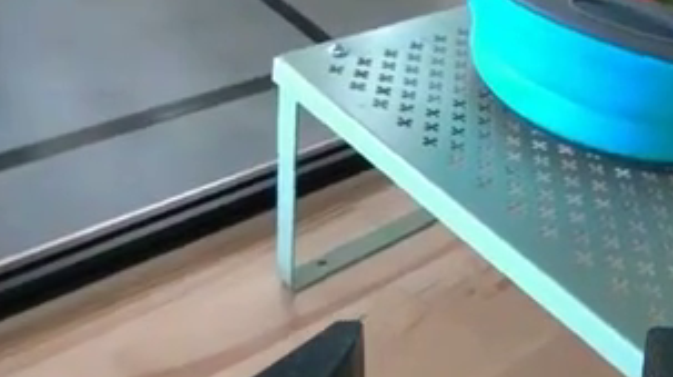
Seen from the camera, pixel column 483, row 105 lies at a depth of 0.3 meters.
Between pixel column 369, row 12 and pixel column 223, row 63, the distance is 0.6 meters.
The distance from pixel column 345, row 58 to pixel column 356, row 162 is 0.2 meters.
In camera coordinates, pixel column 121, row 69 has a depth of 2.2 meters.
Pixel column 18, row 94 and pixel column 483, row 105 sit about 2.0 meters from each other.
